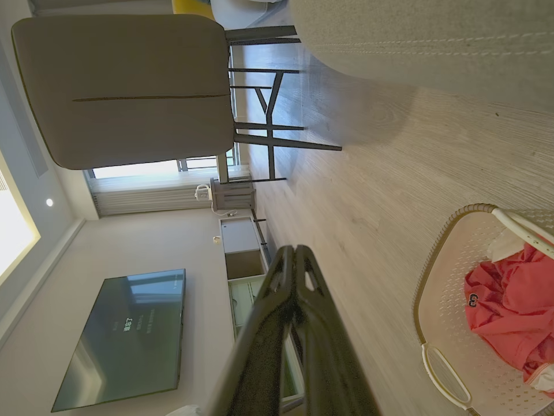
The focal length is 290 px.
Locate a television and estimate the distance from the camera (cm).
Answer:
(126, 335), 213.8 cm

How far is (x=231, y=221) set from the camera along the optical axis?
295.3cm

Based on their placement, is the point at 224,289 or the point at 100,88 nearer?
the point at 100,88

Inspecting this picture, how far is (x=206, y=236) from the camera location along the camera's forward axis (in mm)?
3176

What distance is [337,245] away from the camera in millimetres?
1249

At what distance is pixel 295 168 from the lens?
5.928ft

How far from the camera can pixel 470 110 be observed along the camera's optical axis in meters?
0.514

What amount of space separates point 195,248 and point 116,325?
998 mm

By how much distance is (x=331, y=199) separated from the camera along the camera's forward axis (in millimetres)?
1266

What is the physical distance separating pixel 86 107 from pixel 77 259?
2.812 metres

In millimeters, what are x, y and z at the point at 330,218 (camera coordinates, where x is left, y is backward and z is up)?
(-250, -1303, -45)

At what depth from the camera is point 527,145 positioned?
0.418 m

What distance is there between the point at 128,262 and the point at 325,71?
2643 millimetres

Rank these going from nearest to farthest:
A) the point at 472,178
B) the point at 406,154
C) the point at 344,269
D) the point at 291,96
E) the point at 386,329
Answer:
the point at 472,178
the point at 406,154
the point at 386,329
the point at 344,269
the point at 291,96

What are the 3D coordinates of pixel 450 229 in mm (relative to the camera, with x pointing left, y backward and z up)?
(-254, -402, -31)

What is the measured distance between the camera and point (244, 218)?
3.011 metres

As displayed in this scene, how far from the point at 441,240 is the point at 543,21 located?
0.350 meters

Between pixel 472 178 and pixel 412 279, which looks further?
pixel 412 279
